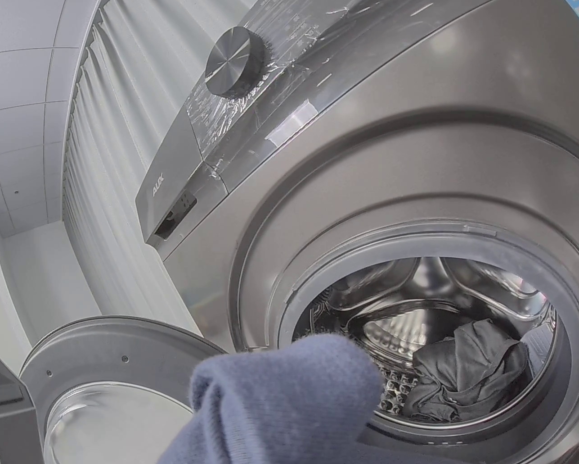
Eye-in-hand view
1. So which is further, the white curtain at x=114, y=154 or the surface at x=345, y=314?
Looks like the white curtain at x=114, y=154.
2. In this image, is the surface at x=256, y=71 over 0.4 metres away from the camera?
no
